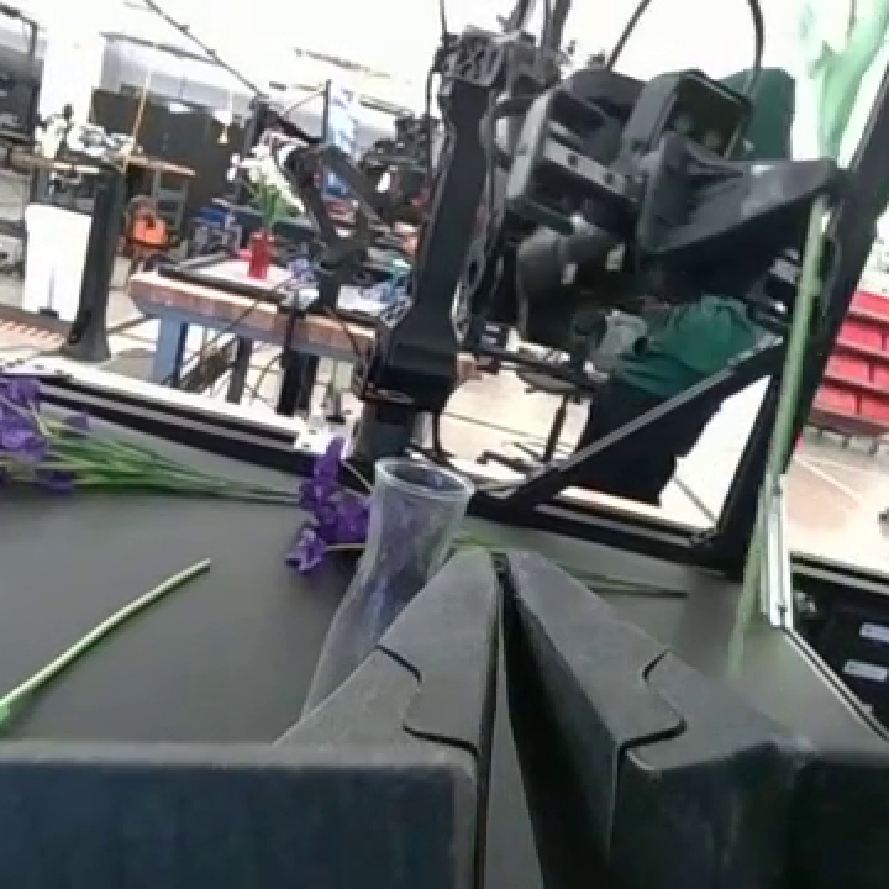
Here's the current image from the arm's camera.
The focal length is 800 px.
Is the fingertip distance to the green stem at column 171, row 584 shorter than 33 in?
yep
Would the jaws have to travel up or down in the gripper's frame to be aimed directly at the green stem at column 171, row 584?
down
